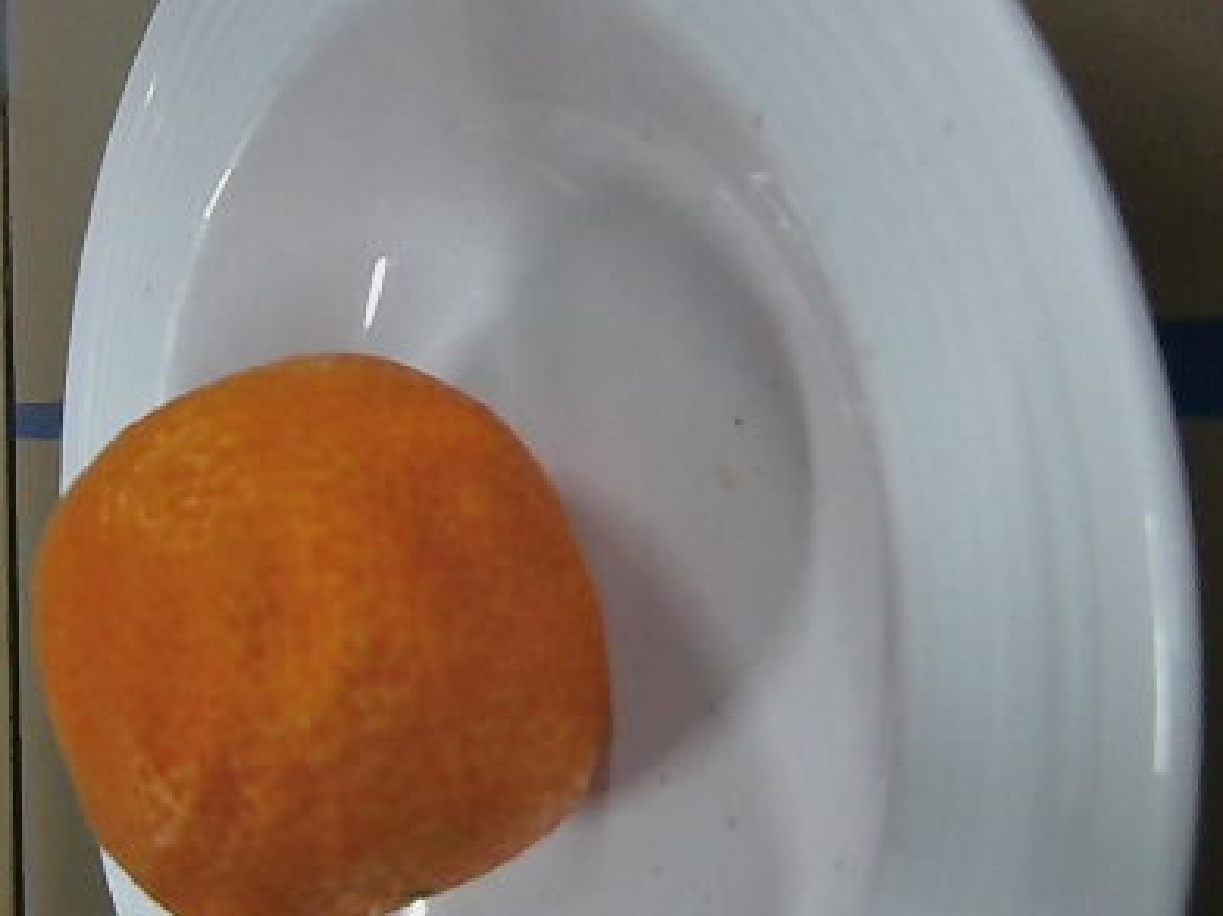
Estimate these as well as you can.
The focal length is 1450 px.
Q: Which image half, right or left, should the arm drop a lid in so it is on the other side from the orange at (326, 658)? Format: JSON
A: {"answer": "right"}
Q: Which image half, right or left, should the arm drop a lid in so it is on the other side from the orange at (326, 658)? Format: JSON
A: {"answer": "right"}
